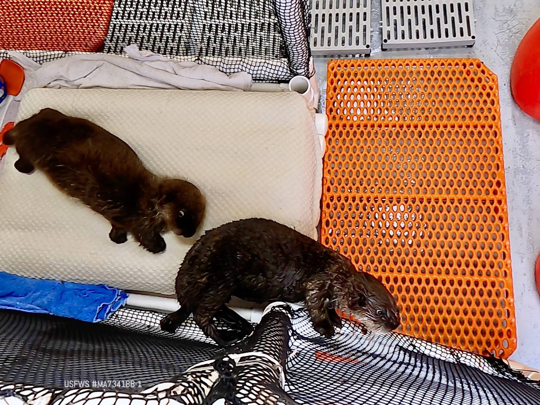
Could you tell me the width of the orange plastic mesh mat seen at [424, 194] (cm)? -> 48.3
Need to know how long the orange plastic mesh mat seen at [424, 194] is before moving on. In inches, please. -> 30.6
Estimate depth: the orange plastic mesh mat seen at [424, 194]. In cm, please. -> 158.6
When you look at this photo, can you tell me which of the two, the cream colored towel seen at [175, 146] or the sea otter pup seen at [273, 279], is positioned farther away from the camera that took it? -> cream colored towel
